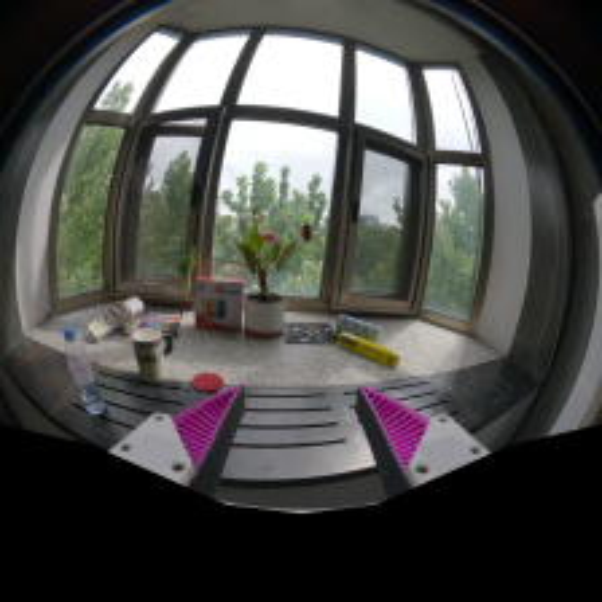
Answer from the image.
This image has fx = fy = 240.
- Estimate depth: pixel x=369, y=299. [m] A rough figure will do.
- roughly 1.35 m
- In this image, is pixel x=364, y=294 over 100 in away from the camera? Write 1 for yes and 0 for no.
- 0
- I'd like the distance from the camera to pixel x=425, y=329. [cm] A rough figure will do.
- roughly 124 cm
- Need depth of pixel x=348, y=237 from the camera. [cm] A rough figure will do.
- roughly 121 cm
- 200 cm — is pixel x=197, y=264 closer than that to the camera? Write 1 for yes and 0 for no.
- 1
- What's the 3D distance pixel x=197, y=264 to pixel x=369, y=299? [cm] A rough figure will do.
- roughly 98 cm
